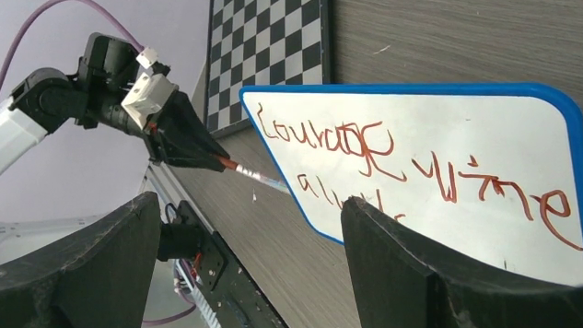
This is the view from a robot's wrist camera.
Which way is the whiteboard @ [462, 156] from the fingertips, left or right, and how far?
Right 12.8 centimeters.
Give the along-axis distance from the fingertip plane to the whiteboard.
7.2 centimeters.
